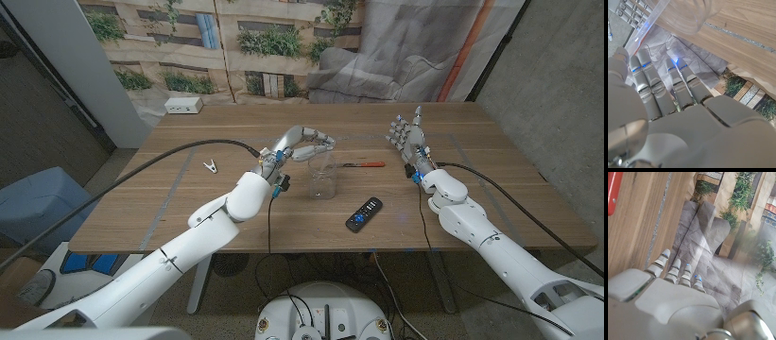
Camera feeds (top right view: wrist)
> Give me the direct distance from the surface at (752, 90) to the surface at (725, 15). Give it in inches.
Close to 15.0 inches.
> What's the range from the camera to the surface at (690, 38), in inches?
That's 23.6 inches.
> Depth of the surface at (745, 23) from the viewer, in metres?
It's about 0.285 metres away.
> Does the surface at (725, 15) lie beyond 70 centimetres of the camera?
no
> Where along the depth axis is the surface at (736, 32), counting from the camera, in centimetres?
33.5 centimetres.
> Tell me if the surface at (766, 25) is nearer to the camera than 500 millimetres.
yes
